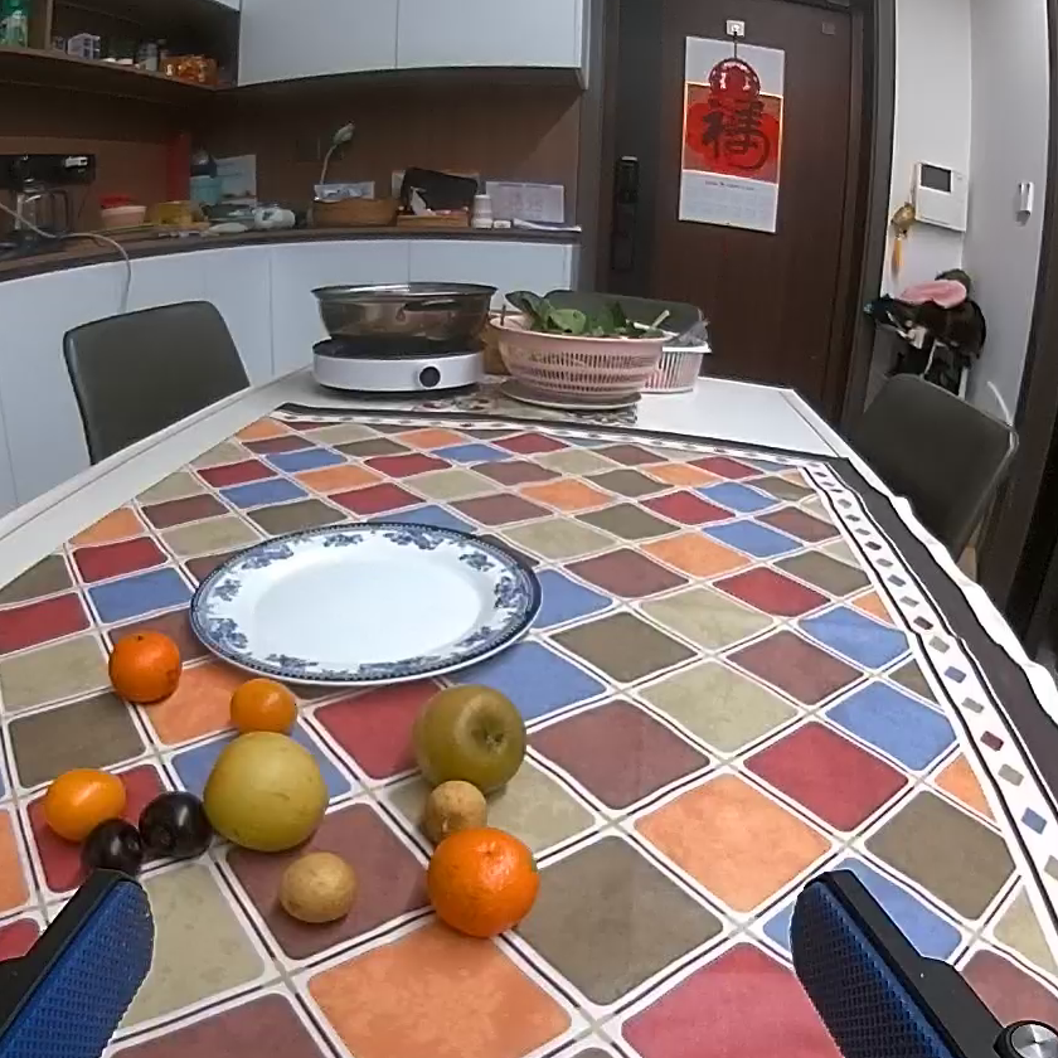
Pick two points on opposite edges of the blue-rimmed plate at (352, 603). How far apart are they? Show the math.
Physical size ~ 21.6 cm
Edges: (190, 615), (539, 590)
Size in pixels = sqrt((539 - 190)**2 + (615 - 590)**2) = 350 px
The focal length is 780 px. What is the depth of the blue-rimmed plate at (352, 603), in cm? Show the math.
Distance = focal length * physical size / size in pixels = 780 * 21.6 / 350 = 48.1 cm
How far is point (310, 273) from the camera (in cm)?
205.5
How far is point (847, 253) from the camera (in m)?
2.11
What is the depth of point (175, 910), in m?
0.27
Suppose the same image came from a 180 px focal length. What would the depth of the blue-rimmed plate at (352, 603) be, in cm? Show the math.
Distance = focal length * physical size / size in pixels = 180 * 21.6 / 350 = 11.1 cm
